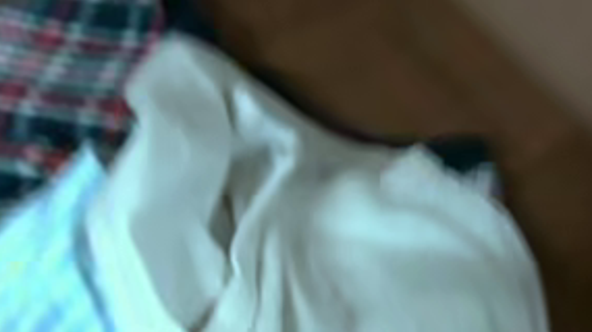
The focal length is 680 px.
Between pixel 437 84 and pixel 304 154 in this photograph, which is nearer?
pixel 304 154

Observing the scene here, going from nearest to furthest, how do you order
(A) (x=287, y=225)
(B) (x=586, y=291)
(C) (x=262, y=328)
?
1. (C) (x=262, y=328)
2. (A) (x=287, y=225)
3. (B) (x=586, y=291)

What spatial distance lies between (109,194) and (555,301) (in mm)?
207

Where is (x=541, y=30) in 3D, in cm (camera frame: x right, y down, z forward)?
(12.1, -6.7, 35.4)

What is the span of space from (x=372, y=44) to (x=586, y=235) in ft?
0.461

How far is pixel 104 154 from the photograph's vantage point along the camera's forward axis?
0.790 feet

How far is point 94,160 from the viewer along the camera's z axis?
0.232 metres

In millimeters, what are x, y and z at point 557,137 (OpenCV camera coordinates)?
(130, -13, 351)

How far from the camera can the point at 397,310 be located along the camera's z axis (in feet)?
0.875

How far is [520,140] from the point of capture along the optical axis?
0.347 m

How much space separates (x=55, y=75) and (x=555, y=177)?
0.791 ft

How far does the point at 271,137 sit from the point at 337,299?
0.068 meters

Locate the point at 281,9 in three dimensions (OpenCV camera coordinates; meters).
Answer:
(-0.008, -0.081, 0.362)

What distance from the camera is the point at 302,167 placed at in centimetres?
27.5

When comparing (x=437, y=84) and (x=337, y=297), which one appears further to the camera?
(x=437, y=84)

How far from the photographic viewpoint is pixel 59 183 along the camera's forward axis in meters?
0.231

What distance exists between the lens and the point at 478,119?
349mm

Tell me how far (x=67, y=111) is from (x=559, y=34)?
0.778ft

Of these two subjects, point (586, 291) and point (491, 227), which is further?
point (586, 291)

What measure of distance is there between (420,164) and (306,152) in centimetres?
5.1

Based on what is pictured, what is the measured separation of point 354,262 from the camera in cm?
27.1

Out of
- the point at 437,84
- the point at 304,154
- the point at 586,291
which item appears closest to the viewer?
the point at 304,154

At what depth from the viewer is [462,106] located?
351mm
